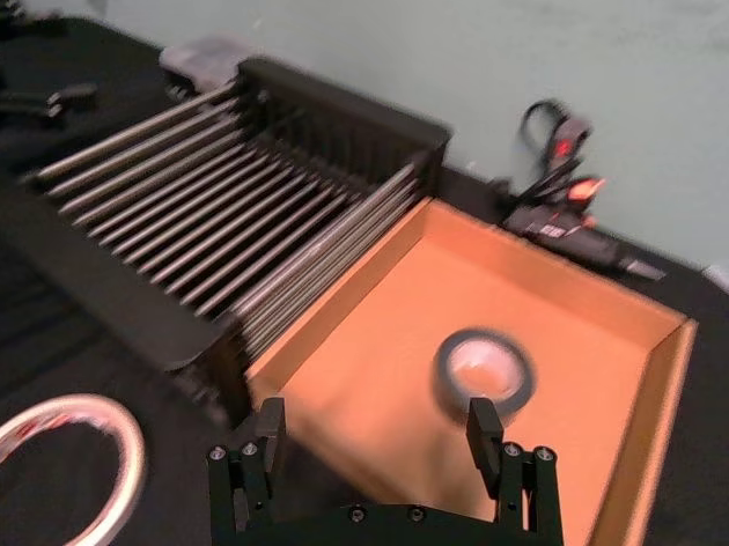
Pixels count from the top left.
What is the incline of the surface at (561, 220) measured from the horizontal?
Approx. 48°.
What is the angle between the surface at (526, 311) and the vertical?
Approx. 90°.
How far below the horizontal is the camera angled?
Approx. 47°.
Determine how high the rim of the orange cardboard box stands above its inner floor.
Approx. 3.9 centimeters.
